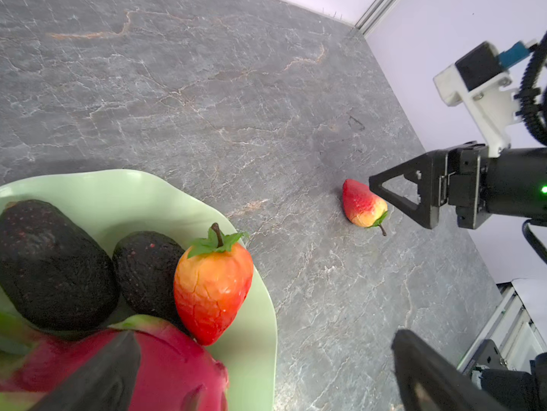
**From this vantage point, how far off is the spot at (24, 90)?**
roughly 22.3 cm

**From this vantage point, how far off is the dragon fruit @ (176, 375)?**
roughly 14.1 cm

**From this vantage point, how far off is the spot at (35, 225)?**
roughly 13.8 cm

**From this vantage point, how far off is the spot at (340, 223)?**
roughly 38.4 cm

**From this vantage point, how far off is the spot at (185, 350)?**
roughly 15.6 cm

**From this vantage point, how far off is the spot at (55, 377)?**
roughly 12.6 cm

